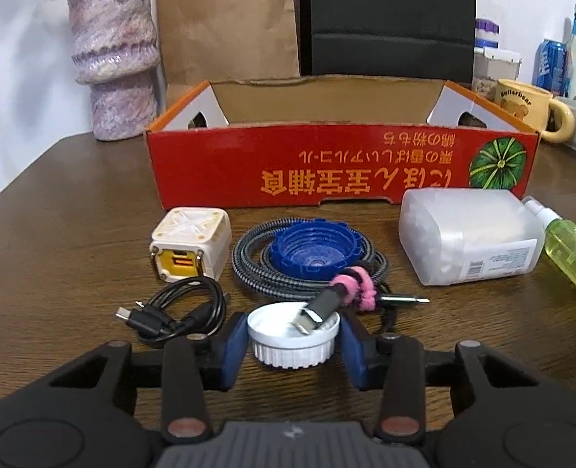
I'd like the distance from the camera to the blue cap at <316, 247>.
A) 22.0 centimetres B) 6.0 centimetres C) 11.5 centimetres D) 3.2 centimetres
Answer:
A
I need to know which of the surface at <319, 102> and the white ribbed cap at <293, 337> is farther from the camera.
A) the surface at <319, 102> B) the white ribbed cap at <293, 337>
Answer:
A
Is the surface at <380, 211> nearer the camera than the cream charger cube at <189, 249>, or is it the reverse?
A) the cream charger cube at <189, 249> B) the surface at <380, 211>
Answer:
A
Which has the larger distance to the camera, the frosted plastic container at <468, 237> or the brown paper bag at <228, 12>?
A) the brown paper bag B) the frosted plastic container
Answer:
A
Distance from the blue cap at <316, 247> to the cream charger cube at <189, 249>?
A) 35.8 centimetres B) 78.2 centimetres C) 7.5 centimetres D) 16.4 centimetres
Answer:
C
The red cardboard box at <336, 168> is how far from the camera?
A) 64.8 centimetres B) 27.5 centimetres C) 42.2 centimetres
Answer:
B
